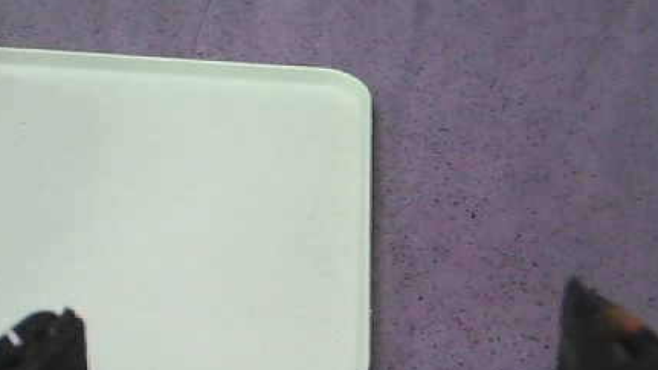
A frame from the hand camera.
Prompt: From the tips of the fingers, how far is it to the light-green tray located at column 179, row 201? Measure in inches.
Response: Around 12.3 inches to the light-green tray located at column 179, row 201.

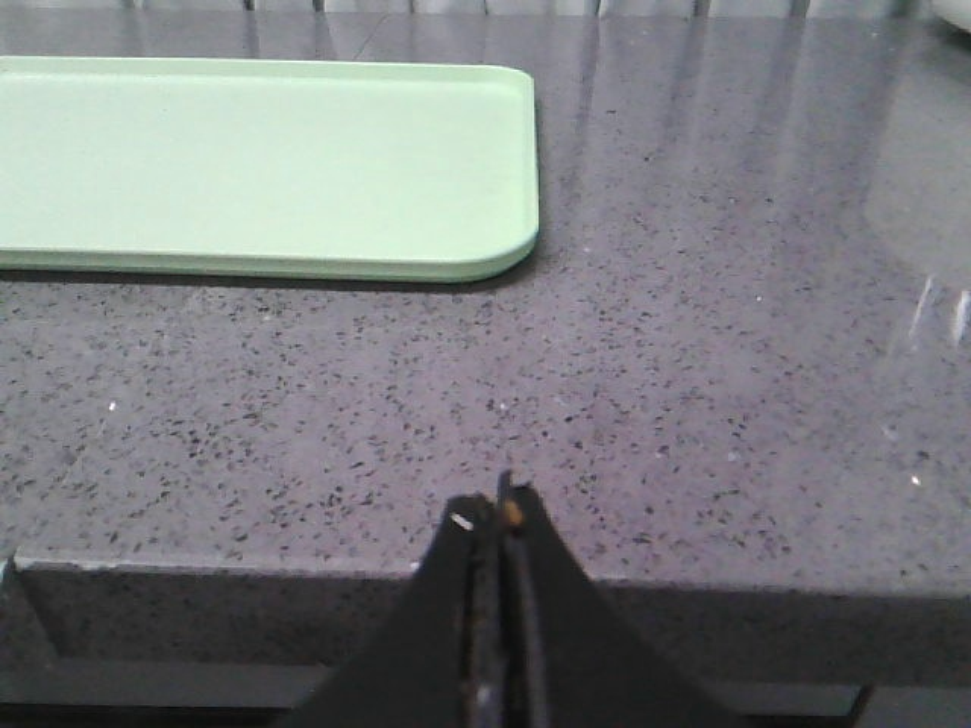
Prompt: From the tips of the fingers, how far is it to the light-green tray located at column 132, row 193? Measure in inches.
Response: Around 11.6 inches to the light-green tray located at column 132, row 193.

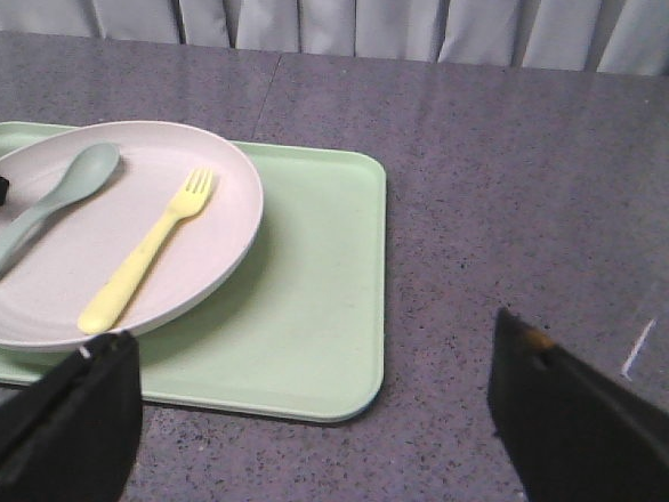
Prompt: From the tips of the fingers, how far is it to the light-green tray located at column 284, row 342? Measure in inches.
Response: Around 9.6 inches to the light-green tray located at column 284, row 342.

